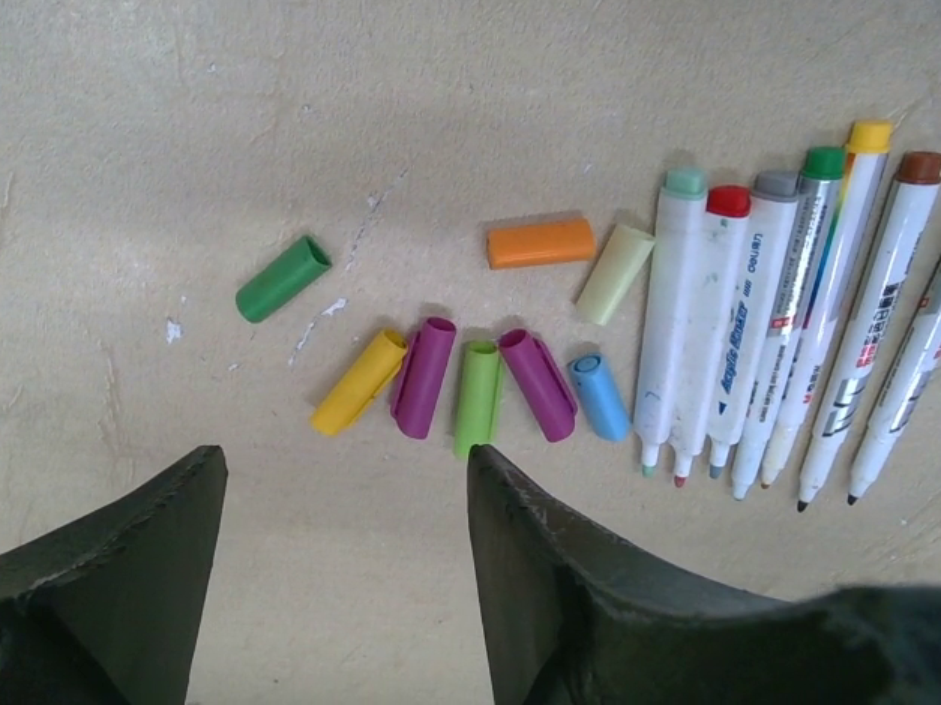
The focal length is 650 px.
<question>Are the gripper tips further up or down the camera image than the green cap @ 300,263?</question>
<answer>down</answer>
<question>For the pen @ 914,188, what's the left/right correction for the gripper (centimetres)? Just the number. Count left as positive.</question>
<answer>-16.0</answer>
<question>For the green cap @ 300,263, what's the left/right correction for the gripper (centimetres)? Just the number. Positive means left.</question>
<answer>+1.7</answer>
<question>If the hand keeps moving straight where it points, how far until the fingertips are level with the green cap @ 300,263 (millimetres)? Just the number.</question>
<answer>67</answer>
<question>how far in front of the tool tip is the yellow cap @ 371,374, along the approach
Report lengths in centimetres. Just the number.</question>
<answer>5.4</answer>
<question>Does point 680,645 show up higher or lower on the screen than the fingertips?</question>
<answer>lower</answer>
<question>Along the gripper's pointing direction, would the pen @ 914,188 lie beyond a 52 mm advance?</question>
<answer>yes</answer>
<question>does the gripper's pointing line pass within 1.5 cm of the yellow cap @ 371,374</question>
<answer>no</answer>
